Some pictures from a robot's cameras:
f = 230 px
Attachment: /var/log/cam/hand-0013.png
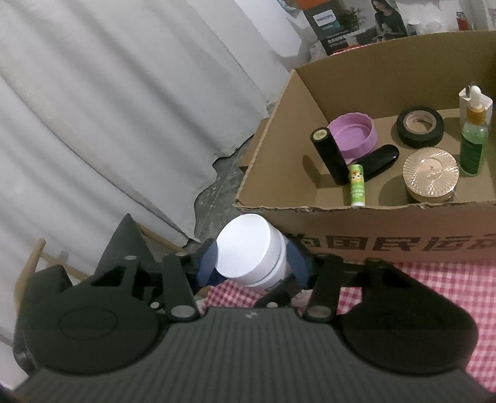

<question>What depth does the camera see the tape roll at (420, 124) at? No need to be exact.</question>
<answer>~24 centimeters</answer>
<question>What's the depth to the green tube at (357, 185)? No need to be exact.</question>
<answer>~23 centimeters</answer>
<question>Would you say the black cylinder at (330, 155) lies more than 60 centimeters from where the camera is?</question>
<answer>No</answer>
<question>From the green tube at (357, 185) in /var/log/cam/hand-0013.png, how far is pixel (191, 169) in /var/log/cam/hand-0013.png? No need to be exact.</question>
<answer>~113 centimeters</answer>
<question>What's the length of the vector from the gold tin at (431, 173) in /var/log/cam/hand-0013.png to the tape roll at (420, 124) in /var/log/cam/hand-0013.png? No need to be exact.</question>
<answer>~12 centimeters</answer>
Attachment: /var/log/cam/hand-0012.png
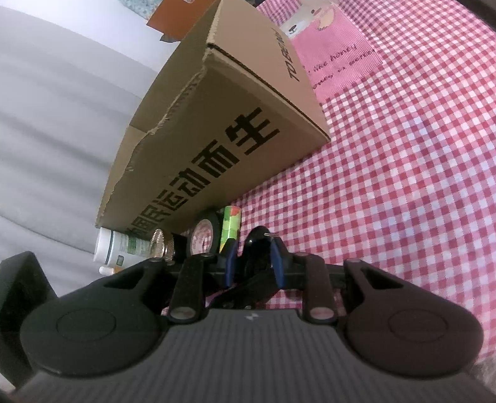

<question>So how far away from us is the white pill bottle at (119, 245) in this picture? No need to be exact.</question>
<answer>~28 centimeters</answer>
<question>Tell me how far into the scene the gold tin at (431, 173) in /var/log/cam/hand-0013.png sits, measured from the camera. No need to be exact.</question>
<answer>~16 centimeters</answer>
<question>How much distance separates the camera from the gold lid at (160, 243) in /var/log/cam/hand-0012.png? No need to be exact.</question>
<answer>~25 centimeters</answer>
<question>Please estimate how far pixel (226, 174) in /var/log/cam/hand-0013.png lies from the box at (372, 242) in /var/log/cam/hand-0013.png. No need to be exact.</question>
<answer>~123 centimeters</answer>
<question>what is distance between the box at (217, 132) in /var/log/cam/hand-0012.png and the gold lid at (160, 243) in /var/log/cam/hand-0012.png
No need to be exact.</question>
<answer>~16 centimeters</answer>
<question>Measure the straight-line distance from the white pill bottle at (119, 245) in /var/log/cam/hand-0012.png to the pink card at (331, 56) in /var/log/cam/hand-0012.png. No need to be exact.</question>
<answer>~34 centimeters</answer>
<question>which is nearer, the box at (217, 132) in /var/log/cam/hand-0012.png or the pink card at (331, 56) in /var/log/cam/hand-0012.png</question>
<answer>The box</answer>
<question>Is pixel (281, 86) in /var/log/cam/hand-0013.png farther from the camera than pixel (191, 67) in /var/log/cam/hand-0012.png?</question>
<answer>Yes</answer>
